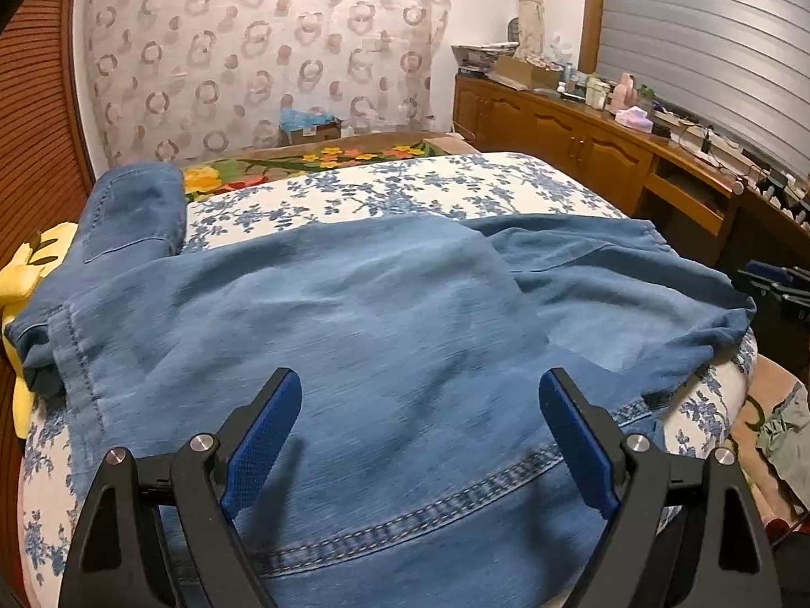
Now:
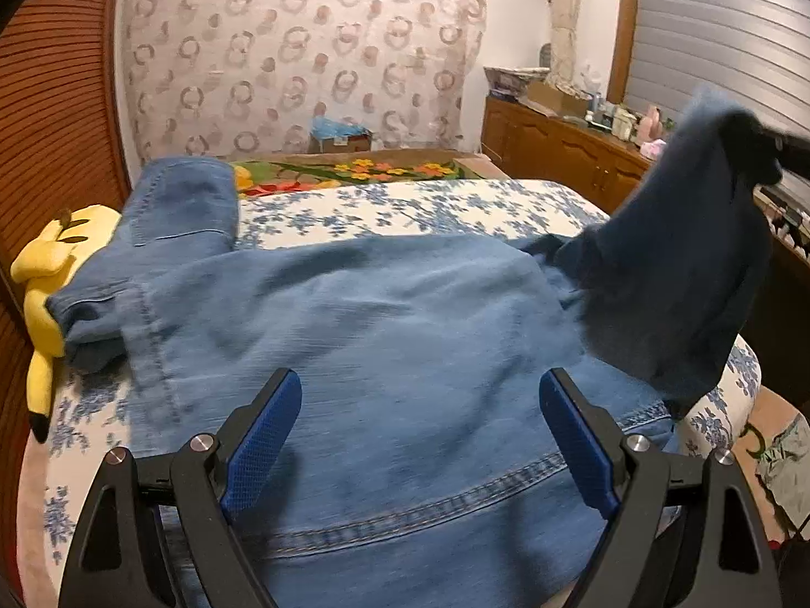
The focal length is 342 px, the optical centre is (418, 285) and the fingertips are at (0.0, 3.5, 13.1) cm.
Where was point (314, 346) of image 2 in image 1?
[222, 357]
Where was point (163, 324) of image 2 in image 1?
[88, 343]
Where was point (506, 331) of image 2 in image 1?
[448, 323]
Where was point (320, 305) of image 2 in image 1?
[232, 310]
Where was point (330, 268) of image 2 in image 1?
[257, 266]
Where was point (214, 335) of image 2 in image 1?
[136, 351]
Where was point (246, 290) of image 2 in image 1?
[166, 299]
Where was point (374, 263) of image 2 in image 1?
[305, 255]
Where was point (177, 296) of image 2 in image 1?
[99, 313]
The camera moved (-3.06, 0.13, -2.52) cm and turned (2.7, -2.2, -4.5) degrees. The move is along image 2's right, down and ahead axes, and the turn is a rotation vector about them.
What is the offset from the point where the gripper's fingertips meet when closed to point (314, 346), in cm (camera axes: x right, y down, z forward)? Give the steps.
In image 1: (222, 357)
Lens distortion: too large to triangulate
Depth ~ 16.3 cm
Right of the camera ~ -5.2 cm
Down from the camera ~ 3.0 cm
From the fingertips = (right, down, depth) - fingertips = (-5.2, 3.0, 16.3) - (0.0, 3.5, 13.1) = (-5.2, -0.5, 3.2) cm
Would the fingertips close on that exact spot? no
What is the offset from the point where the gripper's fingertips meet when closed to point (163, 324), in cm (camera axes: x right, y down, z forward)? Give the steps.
In image 1: (88, 343)
Lens distortion: too large to triangulate
Depth ~ 13.8 cm
Right of the camera ~ -13.0 cm
Down from the camera ~ 2.0 cm
From the fingertips = (right, down, depth) - fingertips = (-13.0, 2.0, 13.8) - (0.0, 3.5, 13.1) = (-13.0, -1.5, 0.7) cm
Would the fingertips close on that exact spot? no
